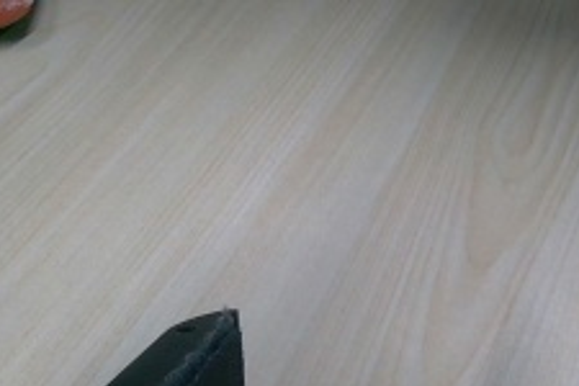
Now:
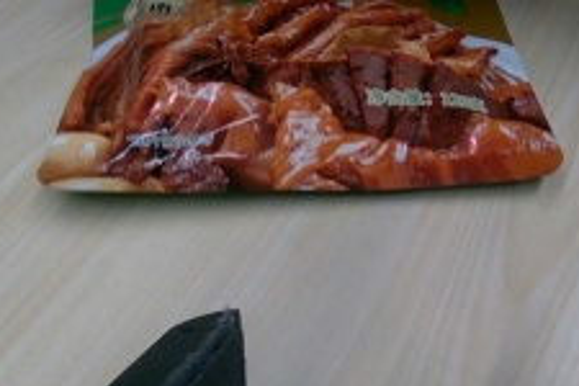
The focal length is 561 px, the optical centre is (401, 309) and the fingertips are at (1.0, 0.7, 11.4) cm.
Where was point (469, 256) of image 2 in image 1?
[431, 229]
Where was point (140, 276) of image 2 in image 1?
[94, 250]
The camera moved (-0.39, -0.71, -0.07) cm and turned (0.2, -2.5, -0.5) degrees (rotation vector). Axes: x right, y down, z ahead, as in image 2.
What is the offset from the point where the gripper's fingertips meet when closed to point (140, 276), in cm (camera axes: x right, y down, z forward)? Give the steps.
In image 1: (94, 250)
Lens distortion: small
Without the rotation = (94, 250) rotated by (-0.2, 2.5, 0.5) degrees = (126, 251)
Parallax in y = 251 - 276 = -25 px
Pixels from centre = 251 - 309 = -58 px
Depth = (focal length * move down - pixels from centre * move ahead) / parallax = (561 * (-0.71) - (-58) * (-0.07)) / (-25) = (-398.31 - 4.06) / (-25) = -402.37 / (-25) = 16.1 cm
Right of the camera = (x - centre x) * depth / focal length = (140 - 401) * 16.1 / 561 = -7.5 cm
Down from the camera = (y - centre y) * depth / focal length = (276 - 309) * 16.1 / 561 = -0.9 cm
From the fingertips = (right, down, depth) - fingertips = (-7.5, -0.9, 16.1) - (1.0, 0.7, 11.4) = (-8.5, -1.6, 4.7) cm
Between the fingers? no
